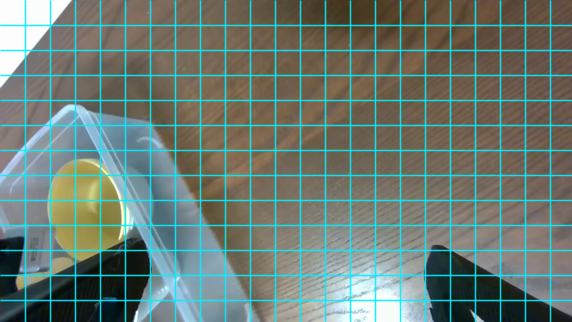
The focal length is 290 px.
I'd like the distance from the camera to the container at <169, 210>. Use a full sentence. From the lens, the container at <169, 210> is about 0.363 m away.
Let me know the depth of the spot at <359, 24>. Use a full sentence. Relative to the camera, the spot at <359, 24> sits at a depth of 0.271 m.
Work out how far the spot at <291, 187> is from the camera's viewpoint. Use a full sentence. In camera coordinates, the spot at <291, 187> has a depth of 0.306 m.
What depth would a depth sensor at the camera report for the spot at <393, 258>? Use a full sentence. The estimated depth of the spot at <393, 258> from the camera is 0.275 m.
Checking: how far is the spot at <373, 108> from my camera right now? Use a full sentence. The spot at <373, 108> is at a depth of 0.272 m.
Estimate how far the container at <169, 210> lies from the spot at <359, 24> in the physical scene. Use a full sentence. The distance separating the spot at <359, 24> and the container at <169, 210> is roughly 0.300 m.
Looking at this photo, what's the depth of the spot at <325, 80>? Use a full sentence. From the lens, the spot at <325, 80> is about 0.286 m away.
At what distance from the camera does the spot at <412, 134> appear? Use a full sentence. The z-distance from the camera to the spot at <412, 134> is 0.262 m.
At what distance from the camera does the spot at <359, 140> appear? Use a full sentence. The camera depth at the spot at <359, 140> is 0.279 m.
